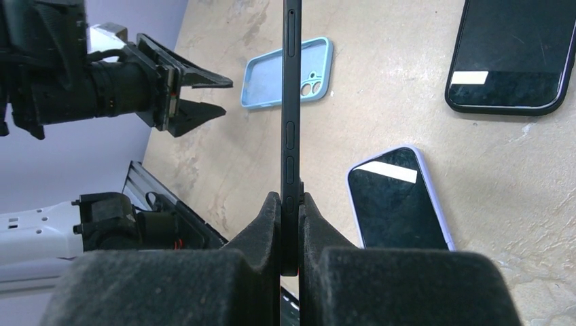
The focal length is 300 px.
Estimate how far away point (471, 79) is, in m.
0.229
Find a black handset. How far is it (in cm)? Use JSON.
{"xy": [293, 40], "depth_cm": 11.8}
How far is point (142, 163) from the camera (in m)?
0.678
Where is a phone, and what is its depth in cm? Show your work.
Pixel: (399, 216)
Edge pixels: (356, 221), (435, 195)
Apparent span = √((435 - 356)² + (221 - 195)²) = 83 px
Real span ≈ 7.4 cm
Distance = focal length × real span / apparent span = 300 × 7.4 / 83 = 26.7 cm
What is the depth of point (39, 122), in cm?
26.5
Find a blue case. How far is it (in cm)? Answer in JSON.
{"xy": [261, 95], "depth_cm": 42.1}
